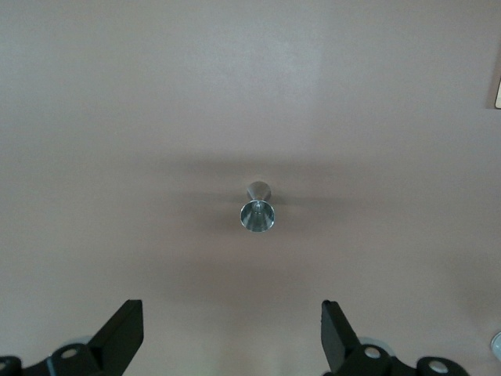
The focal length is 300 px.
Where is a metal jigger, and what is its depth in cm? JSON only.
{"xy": [256, 213], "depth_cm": 41.6}
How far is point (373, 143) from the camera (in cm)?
49.1
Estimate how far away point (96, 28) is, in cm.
45.8
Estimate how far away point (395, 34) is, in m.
0.446
